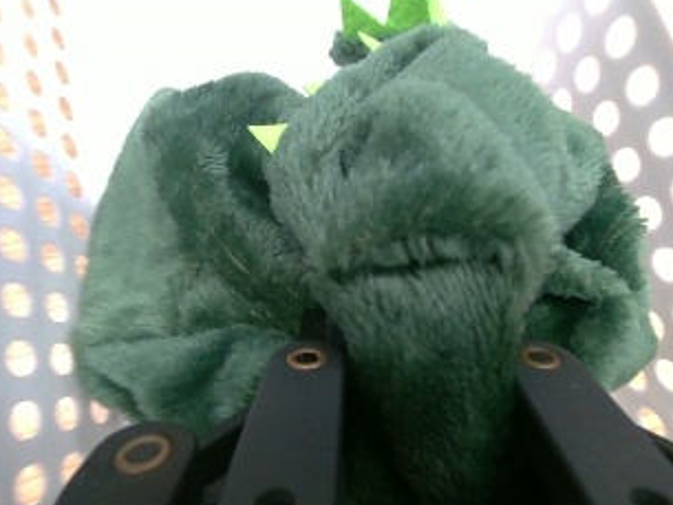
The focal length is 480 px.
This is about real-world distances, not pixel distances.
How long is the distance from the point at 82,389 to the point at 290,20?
0.148 metres

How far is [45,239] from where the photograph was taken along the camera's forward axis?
0.437 ft

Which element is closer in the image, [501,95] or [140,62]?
[501,95]

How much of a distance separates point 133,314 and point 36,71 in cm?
9.4

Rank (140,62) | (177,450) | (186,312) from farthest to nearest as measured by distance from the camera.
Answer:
(140,62) → (186,312) → (177,450)

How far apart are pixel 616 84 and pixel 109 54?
0.567 feet

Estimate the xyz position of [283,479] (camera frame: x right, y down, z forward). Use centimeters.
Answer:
(-0.6, 2.5, 5.2)

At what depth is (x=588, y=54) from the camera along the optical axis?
0.429 ft

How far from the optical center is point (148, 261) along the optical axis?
11.3 cm

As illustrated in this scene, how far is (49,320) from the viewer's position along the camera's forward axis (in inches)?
4.48

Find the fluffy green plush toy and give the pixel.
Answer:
[376, 212]

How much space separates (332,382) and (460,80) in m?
0.055

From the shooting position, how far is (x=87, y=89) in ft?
0.583

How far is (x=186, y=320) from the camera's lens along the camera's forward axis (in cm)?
10.8

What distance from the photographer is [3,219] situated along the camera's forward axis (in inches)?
4.66

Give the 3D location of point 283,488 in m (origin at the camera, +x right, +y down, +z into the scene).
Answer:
(-0.006, 0.025, 0.051)

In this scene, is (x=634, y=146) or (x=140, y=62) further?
(x=140, y=62)

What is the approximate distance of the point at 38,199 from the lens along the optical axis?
0.135 m
